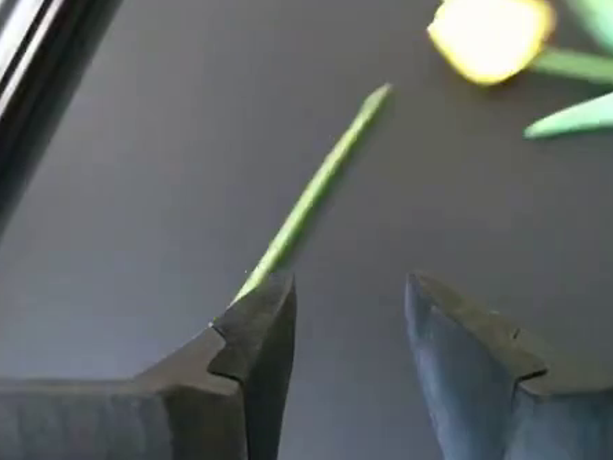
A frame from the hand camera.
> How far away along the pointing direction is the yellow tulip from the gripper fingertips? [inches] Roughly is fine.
4 inches
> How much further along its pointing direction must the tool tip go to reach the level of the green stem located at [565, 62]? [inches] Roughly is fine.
5 inches
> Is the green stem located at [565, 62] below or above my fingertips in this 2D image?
above
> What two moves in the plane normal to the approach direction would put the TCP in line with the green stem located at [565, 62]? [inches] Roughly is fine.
4 inches to the right, 2 inches up
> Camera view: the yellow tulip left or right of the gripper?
right
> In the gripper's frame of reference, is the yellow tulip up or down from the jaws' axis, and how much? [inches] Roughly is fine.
3 inches up
